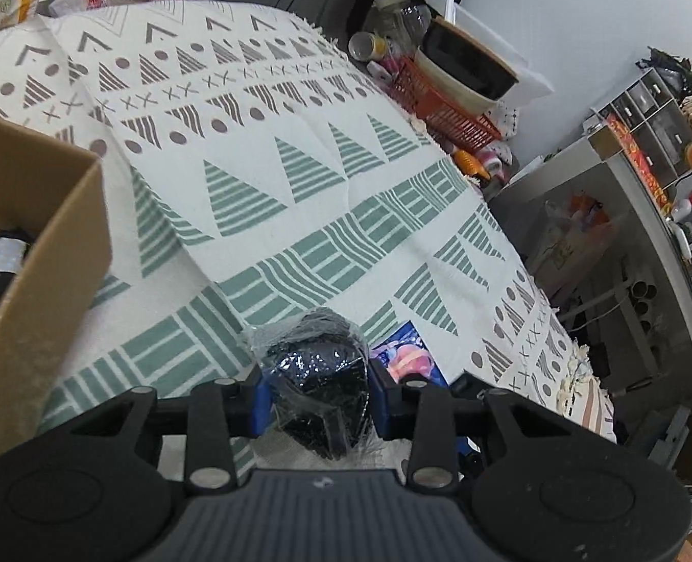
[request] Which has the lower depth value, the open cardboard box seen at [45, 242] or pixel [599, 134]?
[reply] The open cardboard box seen at [45, 242].
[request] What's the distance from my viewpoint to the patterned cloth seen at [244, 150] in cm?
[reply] 30.6 cm.
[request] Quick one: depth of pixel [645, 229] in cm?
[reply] 39.6 cm.
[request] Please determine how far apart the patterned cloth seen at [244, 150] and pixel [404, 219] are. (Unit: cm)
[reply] 16.6 cm.
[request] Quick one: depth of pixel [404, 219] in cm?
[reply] 37.0 cm.
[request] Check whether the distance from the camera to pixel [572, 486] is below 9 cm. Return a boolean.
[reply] True
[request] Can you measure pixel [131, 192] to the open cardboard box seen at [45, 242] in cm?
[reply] 13.0 cm.
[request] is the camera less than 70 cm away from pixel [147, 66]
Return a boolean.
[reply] True
